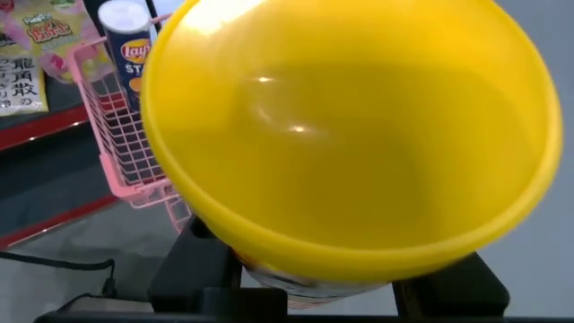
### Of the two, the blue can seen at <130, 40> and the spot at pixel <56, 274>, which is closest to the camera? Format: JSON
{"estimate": "blue can seen at <130, 40>"}

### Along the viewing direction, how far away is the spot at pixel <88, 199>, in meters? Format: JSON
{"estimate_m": 0.971}

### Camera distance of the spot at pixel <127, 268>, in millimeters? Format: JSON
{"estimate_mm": 1009}

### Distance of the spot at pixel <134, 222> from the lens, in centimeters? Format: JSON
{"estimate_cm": 105.3}

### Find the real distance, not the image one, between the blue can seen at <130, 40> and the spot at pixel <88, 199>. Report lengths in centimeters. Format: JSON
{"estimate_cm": 73.5}

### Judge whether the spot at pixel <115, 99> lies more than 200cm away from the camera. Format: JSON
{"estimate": false}

